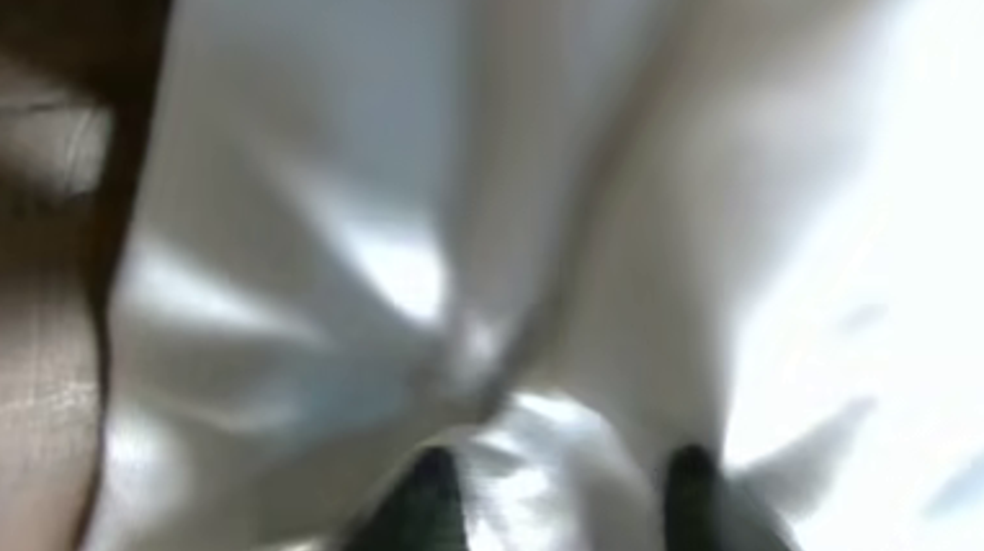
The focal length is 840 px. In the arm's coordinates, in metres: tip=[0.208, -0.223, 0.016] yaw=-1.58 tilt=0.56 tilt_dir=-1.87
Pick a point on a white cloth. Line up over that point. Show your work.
White cloth: at (560, 490)
Going straight down, the gripper lands at: (505, 409)
Error right in the image ≈ 0.005 m
Error up in the image ≈ -0.014 m
Image right, in the arm's axes = (cos(yaw), sin(yaw)) = (cos(-1.58), sin(-1.58)) = (-0.009, -1.000)
Image up, in the arm's axes = (-sin(yaw), cos(yaw)) = (1.000, -0.009)
Move = error right × image right + error up × image up = 0.005 × (-0.009, -1.000) + (-0.014) × (1.000, -0.009) = (-0.014, -0.005) m
Target = tip + move = (0.208, -0.223) + (-0.014, -0.005) = (0.194, -0.228) m
Distance to move = √((-0.014)² + (-0.005)²) = 0.015 m
Lined up before the move (within 0.02 m)? 0.015 < 0.02, so yes
